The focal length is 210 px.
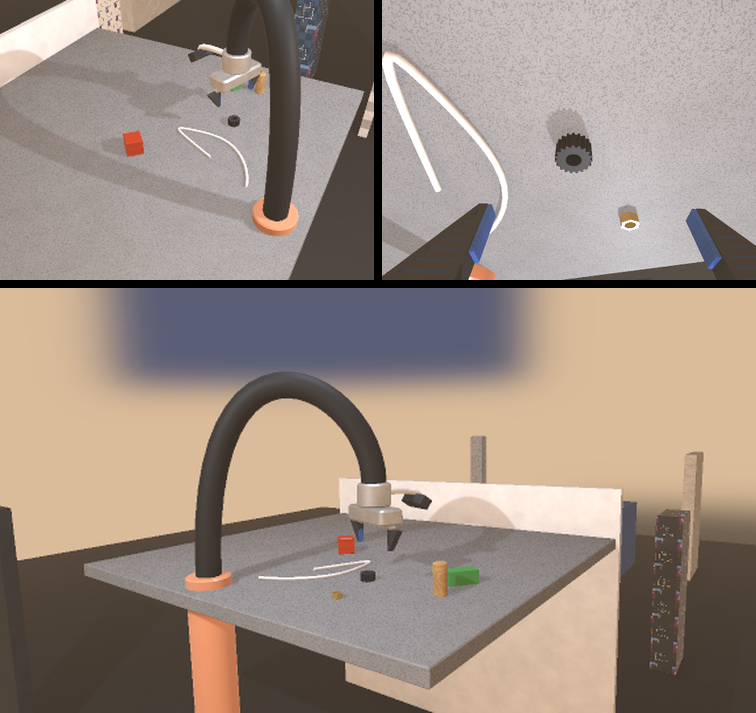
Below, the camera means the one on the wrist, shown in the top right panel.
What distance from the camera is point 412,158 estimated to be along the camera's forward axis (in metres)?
0.199

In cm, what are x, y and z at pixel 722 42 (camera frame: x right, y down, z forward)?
(9.8, -6.2, 12.7)

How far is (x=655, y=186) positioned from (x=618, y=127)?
0.086m

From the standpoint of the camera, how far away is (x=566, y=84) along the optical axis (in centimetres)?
14.8

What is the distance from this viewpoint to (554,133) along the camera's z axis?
17.5 cm

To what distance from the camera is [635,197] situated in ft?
0.732

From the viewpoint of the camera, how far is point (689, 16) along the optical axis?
11.9 cm

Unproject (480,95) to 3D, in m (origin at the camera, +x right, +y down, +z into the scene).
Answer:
(-0.065, -0.033, 0.156)

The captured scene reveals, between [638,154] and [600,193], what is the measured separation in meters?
0.063

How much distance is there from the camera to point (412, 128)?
171 millimetres

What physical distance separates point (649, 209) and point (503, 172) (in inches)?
6.42

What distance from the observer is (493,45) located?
134 mm

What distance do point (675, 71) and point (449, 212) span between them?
27.2cm

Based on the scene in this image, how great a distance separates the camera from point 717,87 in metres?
0.145

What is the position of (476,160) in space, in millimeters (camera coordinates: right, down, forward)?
(-85, 19, 197)

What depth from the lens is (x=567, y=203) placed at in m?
0.233
